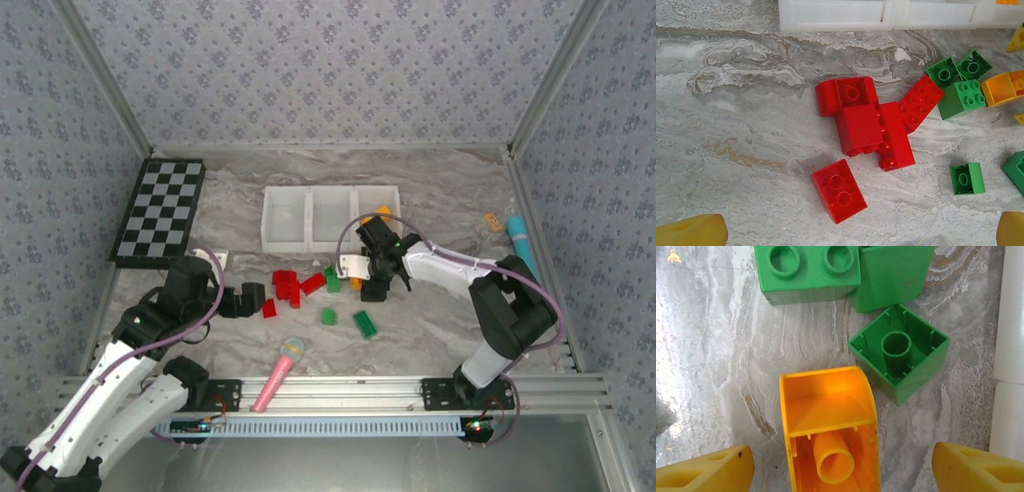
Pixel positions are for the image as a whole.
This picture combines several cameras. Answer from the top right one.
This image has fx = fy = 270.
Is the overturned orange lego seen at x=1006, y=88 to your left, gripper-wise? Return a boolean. false
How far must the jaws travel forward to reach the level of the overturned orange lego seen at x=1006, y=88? Roughly 23.6 cm.
